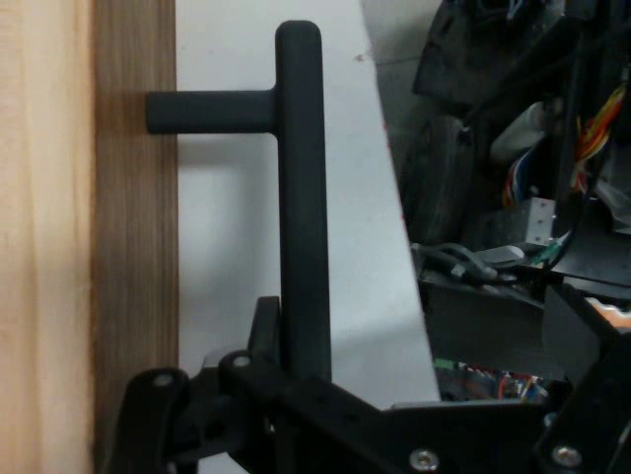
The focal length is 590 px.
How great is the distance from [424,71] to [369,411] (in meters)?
0.633

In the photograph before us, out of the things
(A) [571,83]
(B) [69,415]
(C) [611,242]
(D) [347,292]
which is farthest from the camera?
(C) [611,242]

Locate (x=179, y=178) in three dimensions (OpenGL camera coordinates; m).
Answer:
(-0.058, 0.025, -0.253)

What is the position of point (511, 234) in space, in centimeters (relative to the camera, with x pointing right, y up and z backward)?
(18.2, 0.2, -56.0)

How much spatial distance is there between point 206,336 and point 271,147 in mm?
84

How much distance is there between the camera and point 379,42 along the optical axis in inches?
31.27

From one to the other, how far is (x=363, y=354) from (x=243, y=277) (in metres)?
0.059

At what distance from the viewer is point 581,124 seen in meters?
0.538

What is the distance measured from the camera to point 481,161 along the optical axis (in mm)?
684

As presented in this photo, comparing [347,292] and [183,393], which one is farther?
[347,292]

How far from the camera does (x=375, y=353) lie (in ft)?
0.816

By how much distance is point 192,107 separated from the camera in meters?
0.185

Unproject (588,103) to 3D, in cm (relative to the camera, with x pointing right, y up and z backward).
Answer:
(24.1, 11.8, -53.4)

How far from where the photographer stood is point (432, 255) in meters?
0.671

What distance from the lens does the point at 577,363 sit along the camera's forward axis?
0.159 metres

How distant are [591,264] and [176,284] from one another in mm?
507

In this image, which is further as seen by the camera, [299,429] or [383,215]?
[383,215]

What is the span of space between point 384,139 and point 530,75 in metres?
0.430

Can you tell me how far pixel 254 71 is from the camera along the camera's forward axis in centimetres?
25.9

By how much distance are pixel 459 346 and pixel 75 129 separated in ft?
1.886

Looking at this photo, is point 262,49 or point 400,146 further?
point 400,146

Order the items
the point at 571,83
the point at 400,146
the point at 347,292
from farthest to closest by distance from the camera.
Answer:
the point at 400,146 → the point at 571,83 → the point at 347,292

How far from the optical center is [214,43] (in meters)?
0.260
